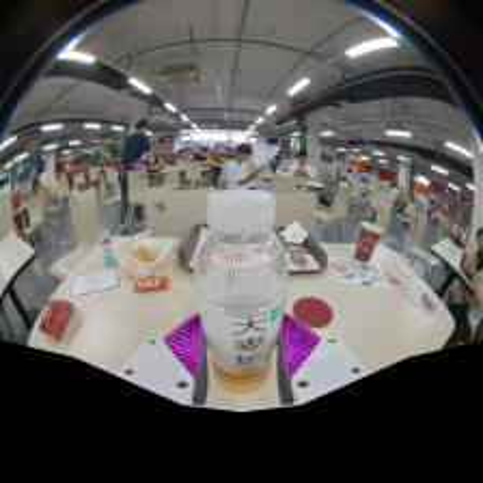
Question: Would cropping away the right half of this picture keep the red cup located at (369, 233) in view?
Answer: No.

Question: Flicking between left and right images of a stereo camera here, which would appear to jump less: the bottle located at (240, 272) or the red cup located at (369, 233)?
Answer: The red cup.

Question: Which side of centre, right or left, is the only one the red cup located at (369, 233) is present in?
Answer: Right.

